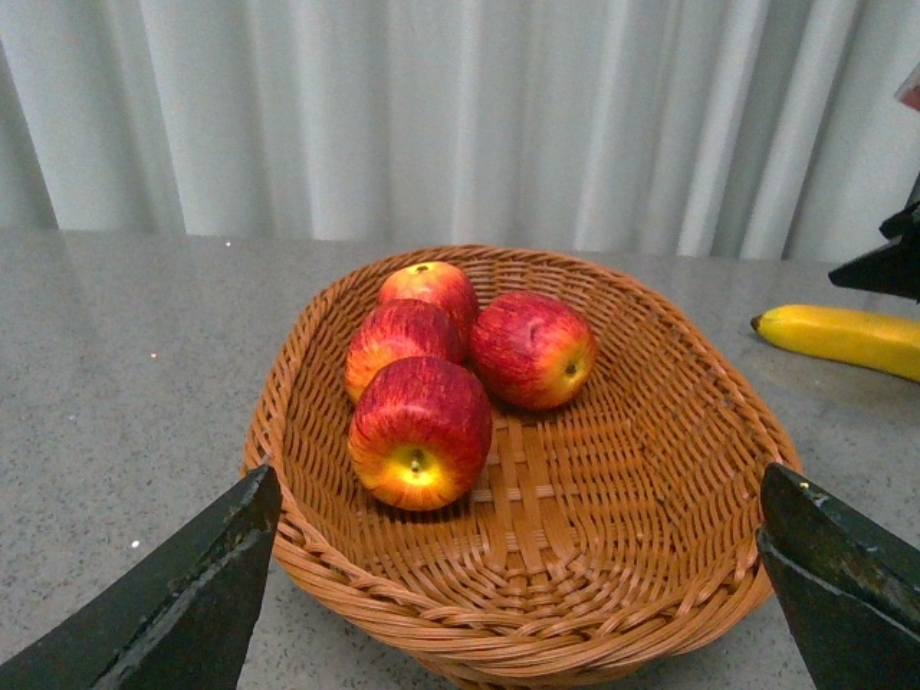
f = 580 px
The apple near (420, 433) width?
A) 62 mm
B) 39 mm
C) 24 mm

A

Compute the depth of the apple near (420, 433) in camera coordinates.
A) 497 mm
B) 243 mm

B

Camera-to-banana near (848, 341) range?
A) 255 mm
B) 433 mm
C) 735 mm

B

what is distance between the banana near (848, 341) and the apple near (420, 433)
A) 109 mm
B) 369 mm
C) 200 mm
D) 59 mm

B

